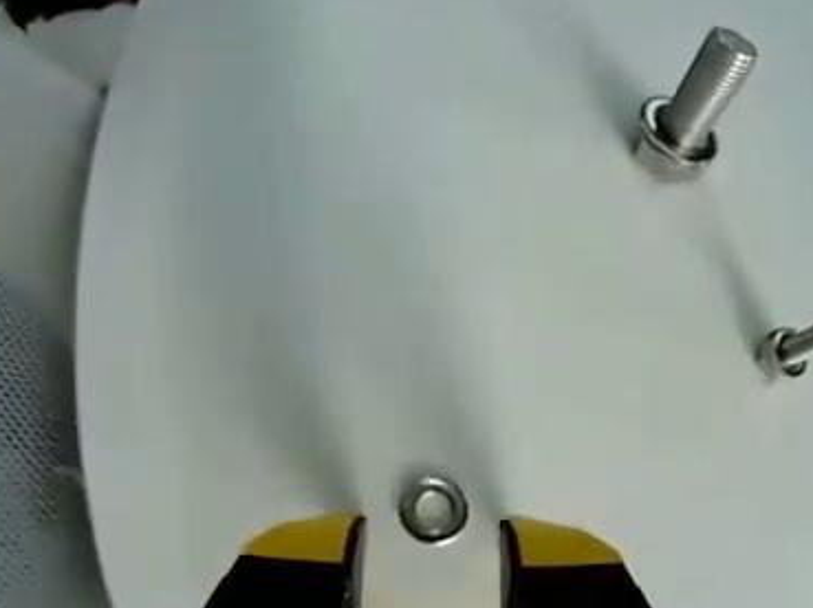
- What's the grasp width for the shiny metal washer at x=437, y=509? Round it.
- 0.02 meters.
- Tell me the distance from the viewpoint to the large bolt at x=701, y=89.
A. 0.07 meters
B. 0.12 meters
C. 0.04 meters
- B
